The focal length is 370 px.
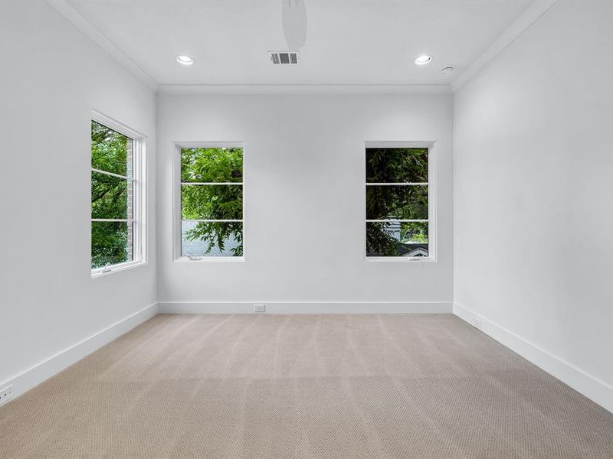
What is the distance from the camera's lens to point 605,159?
2.34m

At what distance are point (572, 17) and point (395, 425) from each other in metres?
2.96

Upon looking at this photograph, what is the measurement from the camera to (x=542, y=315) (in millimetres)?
2960

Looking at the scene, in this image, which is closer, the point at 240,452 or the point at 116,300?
the point at 240,452

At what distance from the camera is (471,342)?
3.56 meters

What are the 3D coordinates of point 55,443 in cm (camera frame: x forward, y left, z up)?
(191, 131, -112)

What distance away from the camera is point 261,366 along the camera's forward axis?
294 cm

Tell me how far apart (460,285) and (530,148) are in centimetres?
195

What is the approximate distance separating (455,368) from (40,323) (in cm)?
312

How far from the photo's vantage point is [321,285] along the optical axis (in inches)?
183

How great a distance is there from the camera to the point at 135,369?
287 centimetres

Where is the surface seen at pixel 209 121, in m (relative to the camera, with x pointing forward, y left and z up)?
(4.61, 1.21, 1.36)

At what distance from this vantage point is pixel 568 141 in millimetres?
2663

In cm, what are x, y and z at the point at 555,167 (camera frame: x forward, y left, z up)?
(280, -186, 47)

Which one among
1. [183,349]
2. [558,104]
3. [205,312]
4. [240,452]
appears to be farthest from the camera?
[205,312]

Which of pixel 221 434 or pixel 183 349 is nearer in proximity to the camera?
pixel 221 434

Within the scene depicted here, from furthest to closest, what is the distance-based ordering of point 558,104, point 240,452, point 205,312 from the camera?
point 205,312 → point 558,104 → point 240,452

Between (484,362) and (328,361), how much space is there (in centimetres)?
128

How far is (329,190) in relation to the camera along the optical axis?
4.63 metres

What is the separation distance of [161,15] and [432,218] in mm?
3657

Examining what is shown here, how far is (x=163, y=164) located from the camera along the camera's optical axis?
4594 millimetres

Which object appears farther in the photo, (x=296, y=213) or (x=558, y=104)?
(x=296, y=213)

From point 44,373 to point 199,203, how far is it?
256 cm
